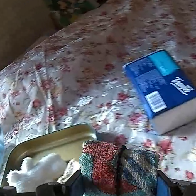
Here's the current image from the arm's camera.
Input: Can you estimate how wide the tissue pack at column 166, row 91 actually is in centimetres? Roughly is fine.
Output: Maybe 9 centimeters.
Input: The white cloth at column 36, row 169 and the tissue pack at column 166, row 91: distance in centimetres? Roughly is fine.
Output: The distance is about 26 centimeters.
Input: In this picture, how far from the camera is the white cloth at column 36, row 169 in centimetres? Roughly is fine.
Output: 34 centimeters from the camera.
